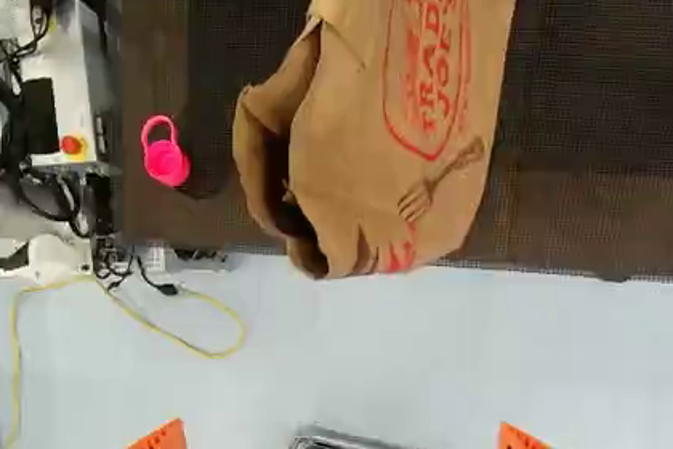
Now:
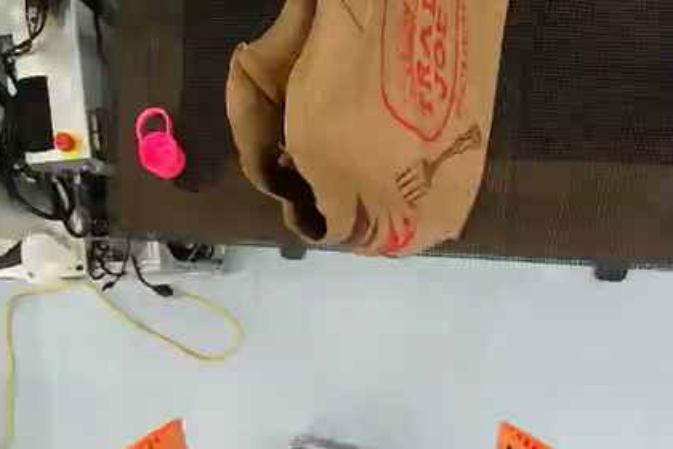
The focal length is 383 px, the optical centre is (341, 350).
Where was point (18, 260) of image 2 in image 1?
[25, 261]
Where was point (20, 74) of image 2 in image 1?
[25, 75]
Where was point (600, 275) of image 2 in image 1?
[600, 282]
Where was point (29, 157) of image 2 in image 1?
[35, 160]
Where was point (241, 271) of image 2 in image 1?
[245, 271]
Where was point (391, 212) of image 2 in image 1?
[392, 239]
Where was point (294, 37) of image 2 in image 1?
[298, 79]
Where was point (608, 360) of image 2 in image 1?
[609, 360]
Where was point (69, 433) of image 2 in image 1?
[75, 427]
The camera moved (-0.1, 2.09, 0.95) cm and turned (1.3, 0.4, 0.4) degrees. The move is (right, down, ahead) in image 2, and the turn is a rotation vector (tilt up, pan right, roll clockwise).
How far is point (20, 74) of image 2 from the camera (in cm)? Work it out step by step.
Same point in image 1: (25, 75)
Lens distortion: too large to triangulate
Estimated depth ≈ 63.7 cm
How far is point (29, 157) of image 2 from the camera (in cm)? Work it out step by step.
Same point in image 1: (35, 160)
Lens distortion: too large to triangulate
Estimated depth ≈ 65.9 cm
